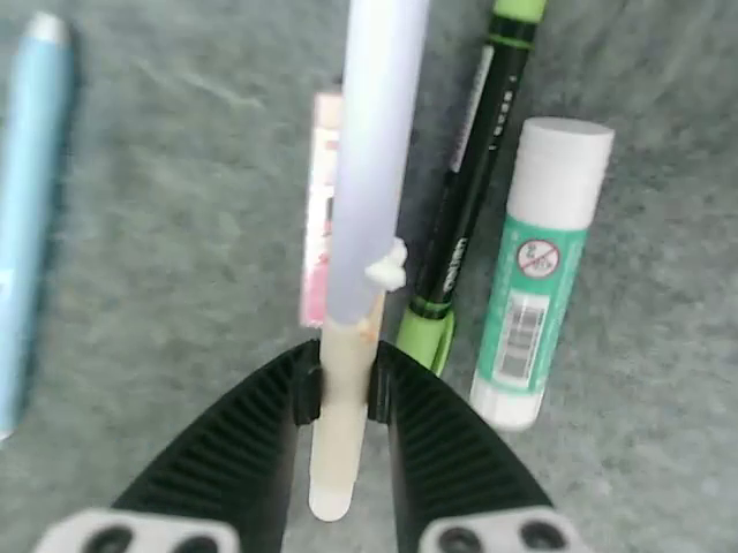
From the look of it, the surface at (558, 474) is 18 cm from the camera.
From where the picture was taken, the glue stick at (539, 271) is about 13 cm away.
Of the two, the surface at (140, 218) and the surface at (39, 421), the farther is the surface at (39, 421).
The range from the camera to the counter at (174, 230) is 15 cm.
From where the picture was taken, the surface at (671, 310) is about 15 cm away.
The distance from the camera to the surface at (43, 457) comes out to 19 cm.
